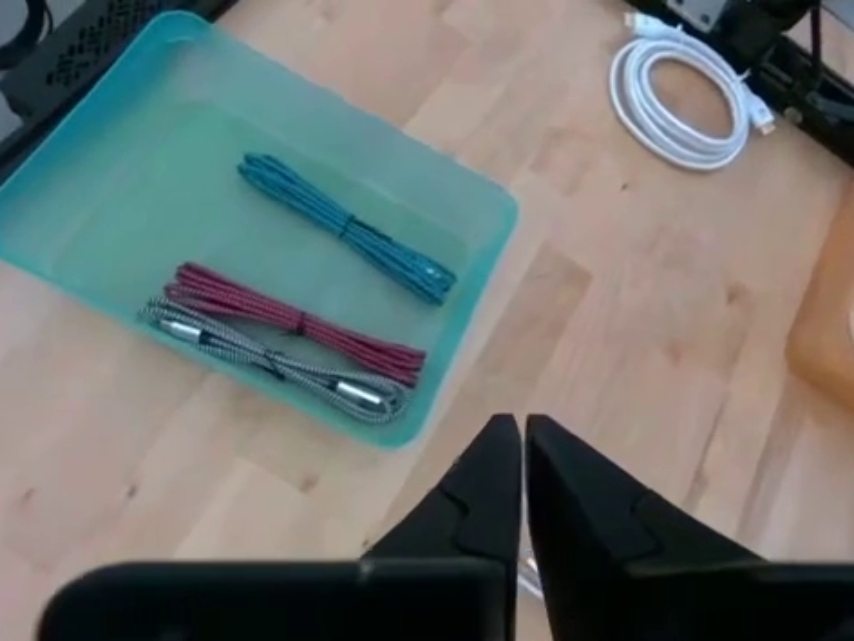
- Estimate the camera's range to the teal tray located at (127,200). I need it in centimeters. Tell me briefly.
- The camera sees the teal tray located at (127,200) at a depth of 38.0cm.
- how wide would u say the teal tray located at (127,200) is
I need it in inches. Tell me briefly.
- The true width of the teal tray located at (127,200) is 11.5in.
